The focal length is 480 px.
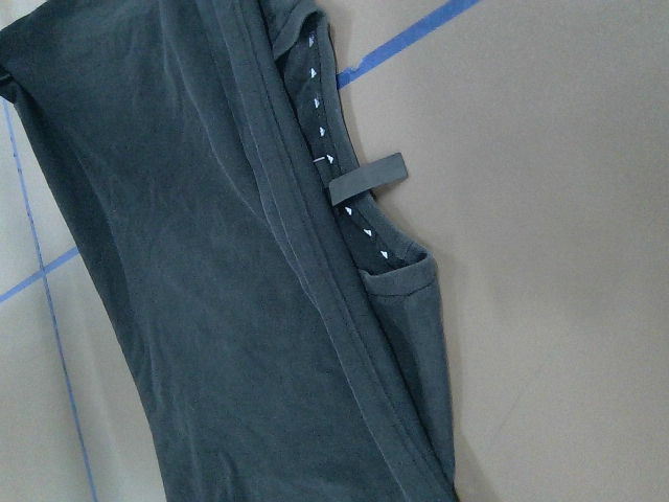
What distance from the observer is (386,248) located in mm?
299

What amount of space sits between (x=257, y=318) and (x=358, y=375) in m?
0.100

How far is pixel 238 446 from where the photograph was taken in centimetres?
40.9

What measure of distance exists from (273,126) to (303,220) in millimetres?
68

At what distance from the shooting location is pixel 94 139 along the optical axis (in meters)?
0.482

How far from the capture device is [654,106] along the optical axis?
220 mm

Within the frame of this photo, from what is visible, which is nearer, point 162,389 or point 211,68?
point 211,68

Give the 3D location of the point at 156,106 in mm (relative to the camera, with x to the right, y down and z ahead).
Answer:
(-157, -126, 423)

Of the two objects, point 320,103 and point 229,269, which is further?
point 229,269

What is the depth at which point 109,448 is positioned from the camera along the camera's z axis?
554mm

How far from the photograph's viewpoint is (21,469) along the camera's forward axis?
0.726 m

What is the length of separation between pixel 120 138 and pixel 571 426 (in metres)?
0.435

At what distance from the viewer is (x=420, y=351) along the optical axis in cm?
29.4

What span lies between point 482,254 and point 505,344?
0.052 meters

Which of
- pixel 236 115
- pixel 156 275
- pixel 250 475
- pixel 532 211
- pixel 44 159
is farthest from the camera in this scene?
pixel 44 159

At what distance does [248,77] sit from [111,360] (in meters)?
0.364

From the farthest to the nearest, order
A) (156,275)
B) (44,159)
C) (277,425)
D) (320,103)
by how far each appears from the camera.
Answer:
(44,159), (156,275), (277,425), (320,103)

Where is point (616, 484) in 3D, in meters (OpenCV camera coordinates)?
(0.142, 0.119, 0.243)

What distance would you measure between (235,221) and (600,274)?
10.09 inches

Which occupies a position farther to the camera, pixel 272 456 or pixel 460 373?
pixel 272 456

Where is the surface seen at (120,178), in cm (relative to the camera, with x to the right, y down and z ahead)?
(-20.8, -6.9, 46.8)

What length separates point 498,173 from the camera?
0.872 feet

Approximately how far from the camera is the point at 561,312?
0.252 meters
